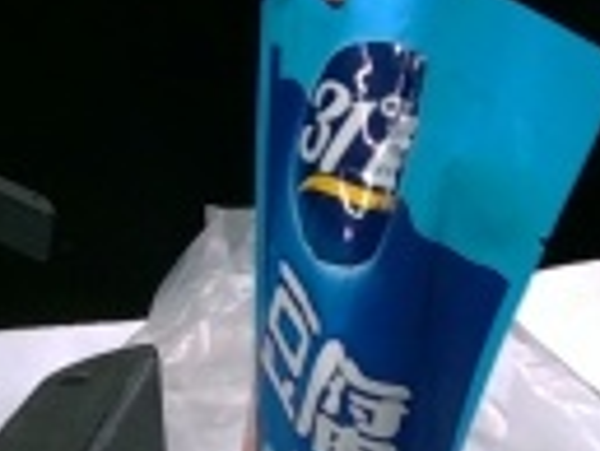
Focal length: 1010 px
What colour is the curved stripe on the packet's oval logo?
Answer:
The stripe is yellow.
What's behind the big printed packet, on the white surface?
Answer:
a crumpled clear plastic bag
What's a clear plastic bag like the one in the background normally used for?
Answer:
holding or wrapping items
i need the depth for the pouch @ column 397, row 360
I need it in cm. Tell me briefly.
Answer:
Maybe 25.7 cm.
